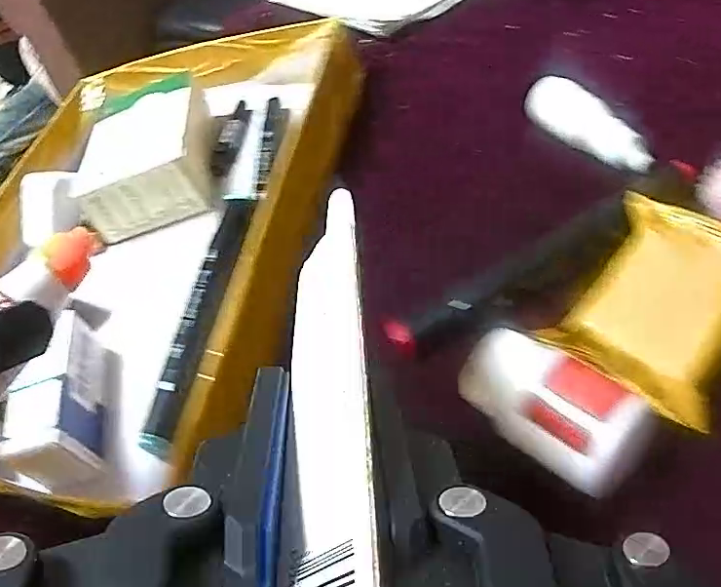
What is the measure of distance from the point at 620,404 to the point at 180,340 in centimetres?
17.8

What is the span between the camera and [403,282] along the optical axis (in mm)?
248

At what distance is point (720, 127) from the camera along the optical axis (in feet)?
0.769

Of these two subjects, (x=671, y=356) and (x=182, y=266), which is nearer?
(x=671, y=356)

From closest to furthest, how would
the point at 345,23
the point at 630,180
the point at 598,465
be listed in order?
1. the point at 598,465
2. the point at 630,180
3. the point at 345,23

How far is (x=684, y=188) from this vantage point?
21.4cm

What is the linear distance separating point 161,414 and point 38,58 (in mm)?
1272

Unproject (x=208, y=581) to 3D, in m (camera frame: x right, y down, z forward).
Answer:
(-0.019, 0.038, 0.071)

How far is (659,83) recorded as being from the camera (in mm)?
265

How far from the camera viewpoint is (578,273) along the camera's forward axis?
0.715 feet

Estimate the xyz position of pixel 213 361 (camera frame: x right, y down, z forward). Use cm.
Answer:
(-5.1, 2.4, 20.7)

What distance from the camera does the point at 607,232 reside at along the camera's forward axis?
8.42 inches

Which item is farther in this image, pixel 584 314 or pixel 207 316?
pixel 207 316

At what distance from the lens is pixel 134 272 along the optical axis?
0.307 metres

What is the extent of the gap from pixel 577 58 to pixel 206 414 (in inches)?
10.37

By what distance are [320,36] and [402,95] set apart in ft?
0.209

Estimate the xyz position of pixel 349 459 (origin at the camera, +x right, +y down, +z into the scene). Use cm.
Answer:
(-0.1, 2.4, 8.4)

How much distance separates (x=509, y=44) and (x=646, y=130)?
0.117 m

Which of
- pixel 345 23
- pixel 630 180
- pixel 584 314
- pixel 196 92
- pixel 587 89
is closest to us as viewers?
pixel 584 314

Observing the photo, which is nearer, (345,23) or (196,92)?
(196,92)

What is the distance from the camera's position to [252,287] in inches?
9.09

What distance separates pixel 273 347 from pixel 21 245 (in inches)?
9.00

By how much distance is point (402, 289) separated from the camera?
0.805 ft
